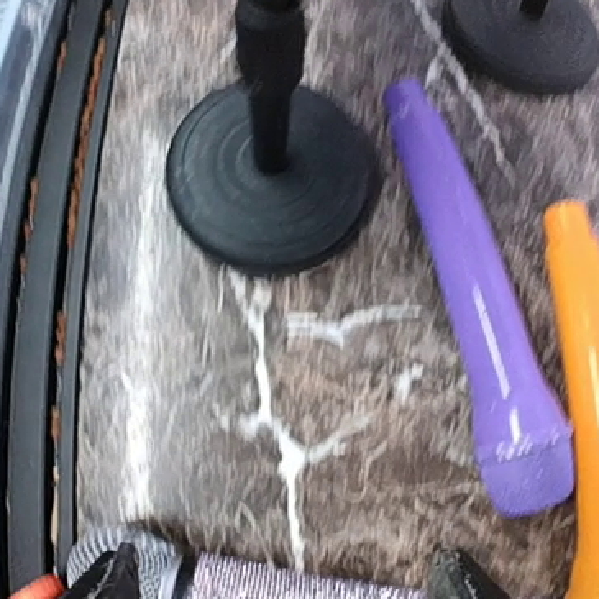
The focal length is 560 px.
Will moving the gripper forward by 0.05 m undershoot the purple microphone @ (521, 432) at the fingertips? yes
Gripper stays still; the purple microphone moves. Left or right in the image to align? left
